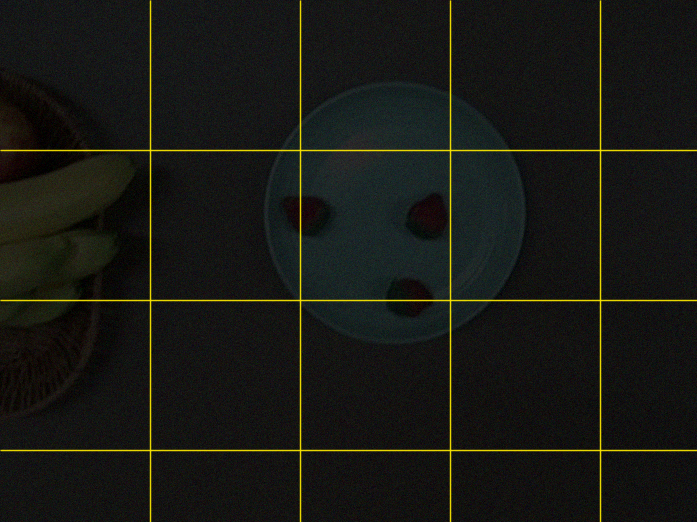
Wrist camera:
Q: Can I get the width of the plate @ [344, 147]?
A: 20.2 centimetres
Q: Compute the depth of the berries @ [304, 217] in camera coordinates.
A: 56.2 centimetres
